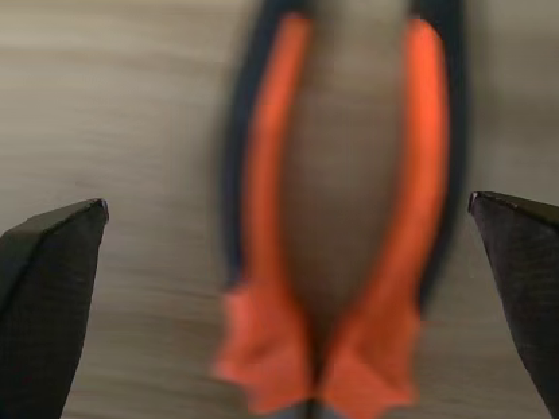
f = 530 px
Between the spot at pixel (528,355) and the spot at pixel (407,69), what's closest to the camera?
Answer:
the spot at pixel (528,355)
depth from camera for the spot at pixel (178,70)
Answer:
approximately 5 inches
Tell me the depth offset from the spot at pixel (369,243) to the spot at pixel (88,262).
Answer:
approximately -2 inches
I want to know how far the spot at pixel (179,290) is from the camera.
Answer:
approximately 5 inches
